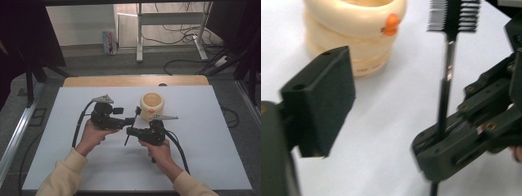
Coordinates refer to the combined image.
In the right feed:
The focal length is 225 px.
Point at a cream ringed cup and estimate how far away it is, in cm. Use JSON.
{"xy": [352, 12], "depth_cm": 19.2}
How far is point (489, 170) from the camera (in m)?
0.259
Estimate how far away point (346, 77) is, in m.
0.099
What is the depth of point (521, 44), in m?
0.171
